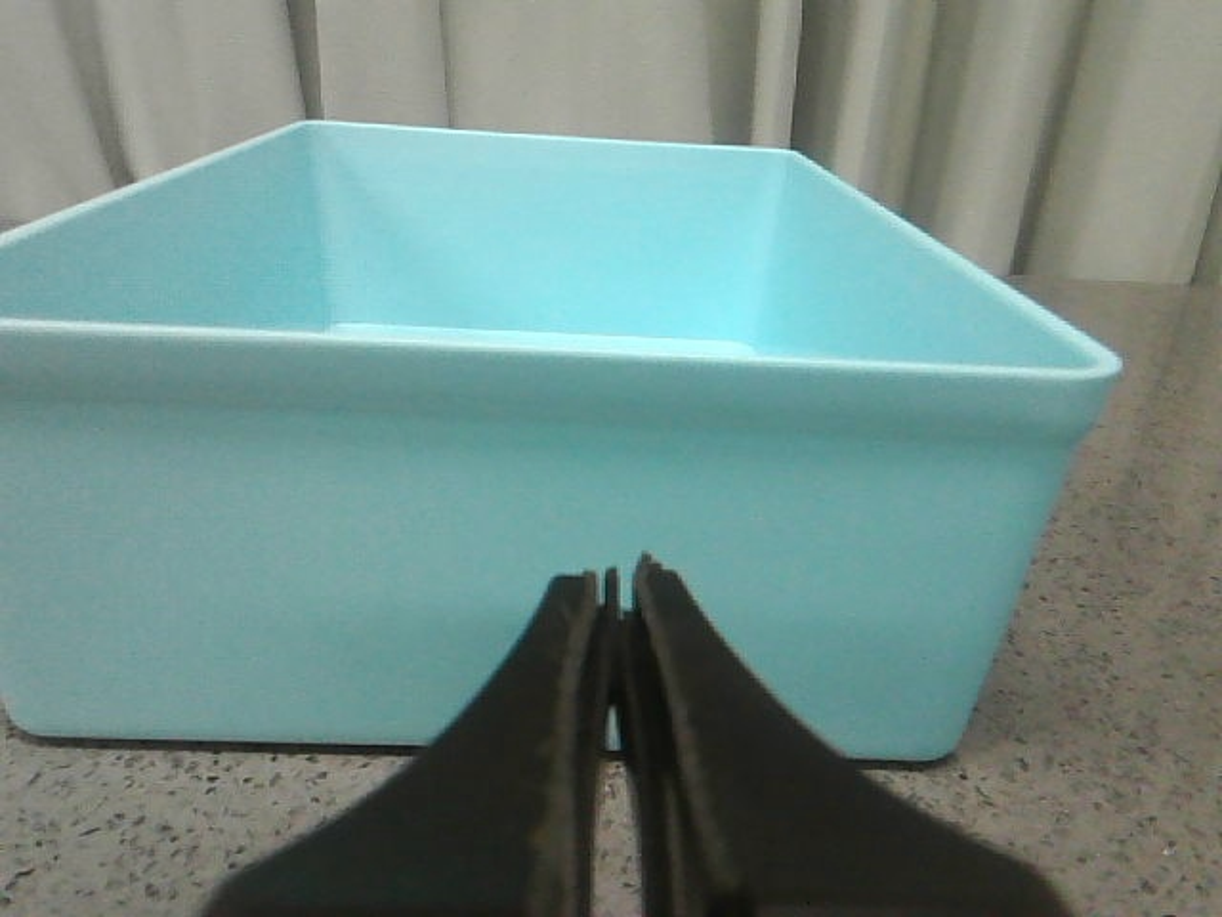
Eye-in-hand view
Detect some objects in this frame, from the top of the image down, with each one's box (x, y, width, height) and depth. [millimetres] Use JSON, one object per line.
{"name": "beige curtain", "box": [0, 0, 1222, 283], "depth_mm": 680}
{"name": "light blue plastic bin", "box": [0, 124, 1119, 634], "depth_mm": 174}

